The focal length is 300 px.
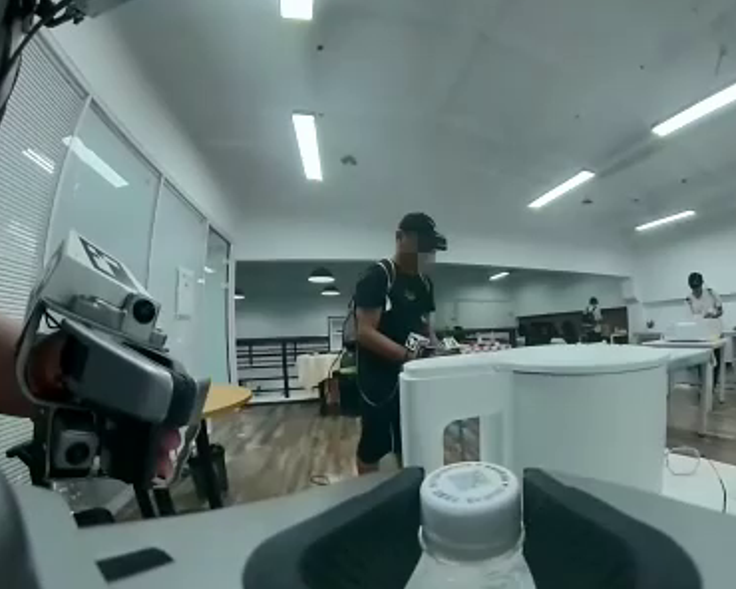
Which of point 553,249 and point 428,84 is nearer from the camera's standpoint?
point 428,84

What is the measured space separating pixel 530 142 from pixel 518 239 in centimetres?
195.7

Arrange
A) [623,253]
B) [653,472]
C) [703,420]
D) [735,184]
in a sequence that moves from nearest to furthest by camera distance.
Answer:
[653,472] → [703,420] → [735,184] → [623,253]

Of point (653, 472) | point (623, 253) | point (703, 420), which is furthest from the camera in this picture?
point (623, 253)

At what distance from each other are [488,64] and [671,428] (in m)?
4.190

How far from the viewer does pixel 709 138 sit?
2.141 meters

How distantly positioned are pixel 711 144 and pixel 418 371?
17.889 feet

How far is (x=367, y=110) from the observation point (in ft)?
11.898

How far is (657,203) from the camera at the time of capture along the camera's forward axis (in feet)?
13.135

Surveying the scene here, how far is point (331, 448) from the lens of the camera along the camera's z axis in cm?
268.1

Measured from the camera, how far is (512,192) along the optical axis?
194.79 inches

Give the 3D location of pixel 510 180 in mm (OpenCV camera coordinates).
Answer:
(2347, -2060, 4680)

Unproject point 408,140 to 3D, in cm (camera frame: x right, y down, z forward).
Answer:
(48.1, -220.9, 411.9)

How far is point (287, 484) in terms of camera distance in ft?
6.662

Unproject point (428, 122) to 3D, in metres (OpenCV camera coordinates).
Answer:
(0.681, -2.293, 3.709)

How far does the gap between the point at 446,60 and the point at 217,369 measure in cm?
449.8

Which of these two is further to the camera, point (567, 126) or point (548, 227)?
point (548, 227)

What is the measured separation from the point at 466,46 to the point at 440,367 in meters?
3.530

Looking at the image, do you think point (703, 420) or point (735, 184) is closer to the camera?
point (703, 420)

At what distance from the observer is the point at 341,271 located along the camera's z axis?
6.791m

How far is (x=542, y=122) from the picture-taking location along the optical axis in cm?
325.4

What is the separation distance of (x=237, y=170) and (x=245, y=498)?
14.378 feet

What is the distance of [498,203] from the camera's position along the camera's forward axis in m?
5.170
